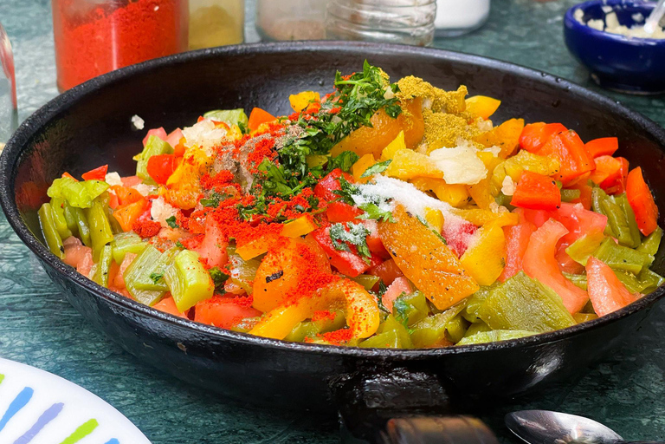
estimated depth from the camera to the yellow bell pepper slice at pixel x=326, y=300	16.3 inches
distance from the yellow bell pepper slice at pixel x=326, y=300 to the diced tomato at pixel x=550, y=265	3.9 inches
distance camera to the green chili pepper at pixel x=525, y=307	16.2 inches
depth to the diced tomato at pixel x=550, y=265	17.4 inches
